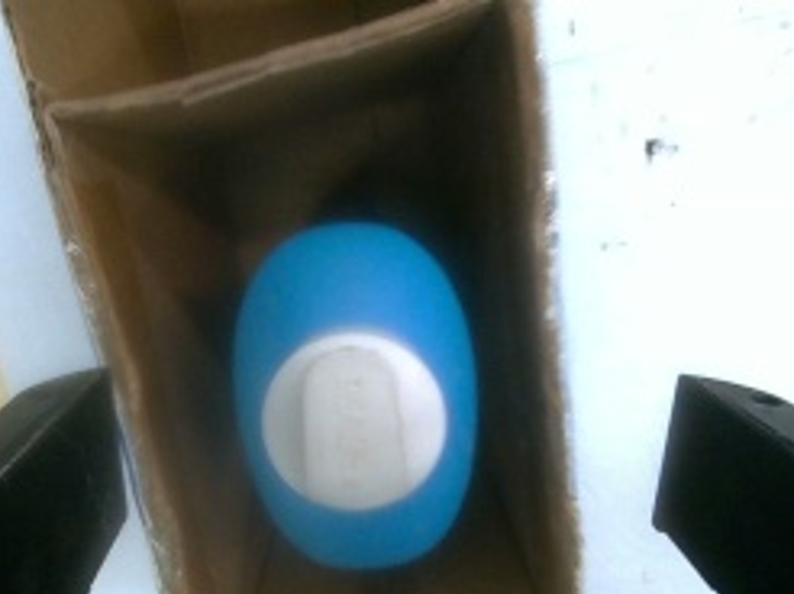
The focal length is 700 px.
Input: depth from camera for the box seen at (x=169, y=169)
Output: 21.7 centimeters
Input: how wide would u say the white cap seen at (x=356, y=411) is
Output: 3.3 centimeters
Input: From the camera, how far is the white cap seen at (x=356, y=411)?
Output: 12.0 centimeters
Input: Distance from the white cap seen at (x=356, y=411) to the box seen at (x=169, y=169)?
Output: 13.2 centimeters
